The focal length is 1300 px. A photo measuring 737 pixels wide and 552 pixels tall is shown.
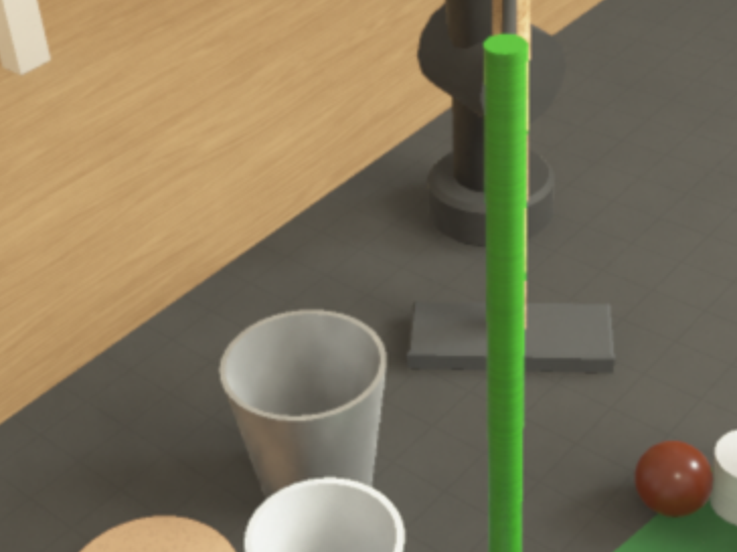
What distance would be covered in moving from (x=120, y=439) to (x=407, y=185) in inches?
12.46

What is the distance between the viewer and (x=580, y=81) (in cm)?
108.1

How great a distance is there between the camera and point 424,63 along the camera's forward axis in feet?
2.860

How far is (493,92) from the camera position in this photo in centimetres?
40.1

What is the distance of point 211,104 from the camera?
2.499m

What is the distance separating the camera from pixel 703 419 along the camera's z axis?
76.1cm

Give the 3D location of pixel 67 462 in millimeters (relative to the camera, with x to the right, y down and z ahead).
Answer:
(-178, 110, 760)

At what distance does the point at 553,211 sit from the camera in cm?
92.8

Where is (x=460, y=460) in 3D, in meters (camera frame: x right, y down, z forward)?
(0.052, 0.105, 0.745)

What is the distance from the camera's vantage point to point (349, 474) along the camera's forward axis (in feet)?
2.259

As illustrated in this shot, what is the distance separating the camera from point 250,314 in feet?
2.828

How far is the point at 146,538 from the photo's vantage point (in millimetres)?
704

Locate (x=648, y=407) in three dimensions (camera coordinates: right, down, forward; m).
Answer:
(0.163, 0.077, 0.771)
